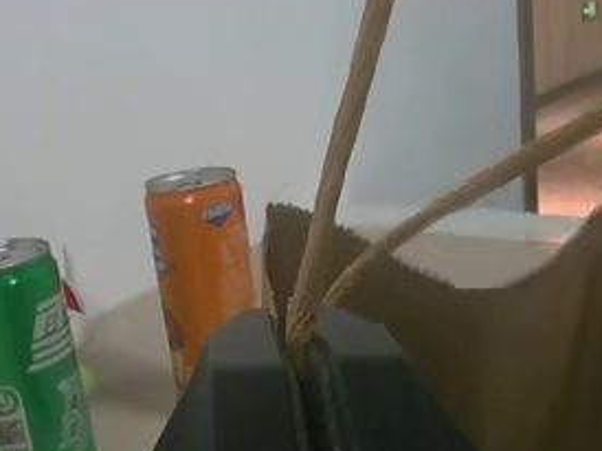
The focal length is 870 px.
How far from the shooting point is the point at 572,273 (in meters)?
0.23

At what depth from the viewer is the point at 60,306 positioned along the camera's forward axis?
1.295ft

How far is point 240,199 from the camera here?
514 millimetres

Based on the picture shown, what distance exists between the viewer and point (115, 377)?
58.3 cm

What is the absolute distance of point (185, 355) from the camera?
50.1 centimetres

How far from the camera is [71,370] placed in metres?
0.40

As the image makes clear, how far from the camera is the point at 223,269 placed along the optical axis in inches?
19.49
